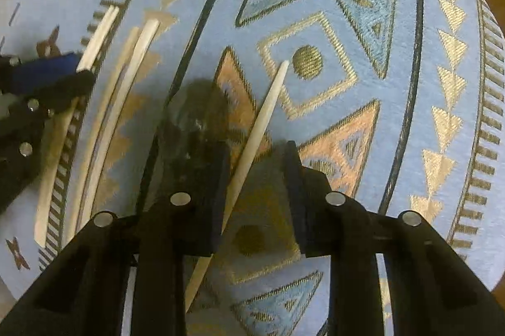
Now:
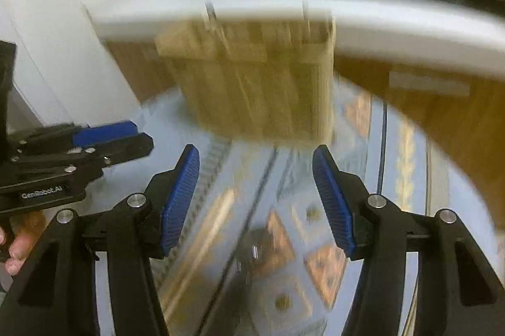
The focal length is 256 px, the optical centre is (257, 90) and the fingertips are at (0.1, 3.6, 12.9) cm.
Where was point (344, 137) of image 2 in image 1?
out of view
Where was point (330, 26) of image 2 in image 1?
out of view
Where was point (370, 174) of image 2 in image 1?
[403, 5]
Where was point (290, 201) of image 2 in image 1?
[260, 32]
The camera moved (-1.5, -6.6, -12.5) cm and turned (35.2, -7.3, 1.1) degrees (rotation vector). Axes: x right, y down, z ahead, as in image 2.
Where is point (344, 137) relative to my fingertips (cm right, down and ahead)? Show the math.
In image 1: out of view, so can't triangulate
Estimated depth ≈ 30.5 cm
Right of the camera ≈ 11.0 cm
Down from the camera ≈ 5.9 cm
From the fingertips = (right, down, depth) - fingertips = (11.0, 5.9, 30.5) - (0.1, 3.6, 12.9) = (10.9, 2.3, 17.6) cm
Would the fingertips close on that exact spot? no
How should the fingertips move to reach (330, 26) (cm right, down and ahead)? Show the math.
In image 1: out of view, so can't triangulate
Estimated depth ≈ 24.0 cm
Right of the camera ≈ 7.2 cm
Down from the camera ≈ -6.3 cm
From the fingertips = (right, down, depth) - fingertips = (7.2, -6.3, 24.0) - (0.1, 3.6, 12.9) = (7.1, -9.9, 11.1) cm
Would the fingertips close on that exact spot? no
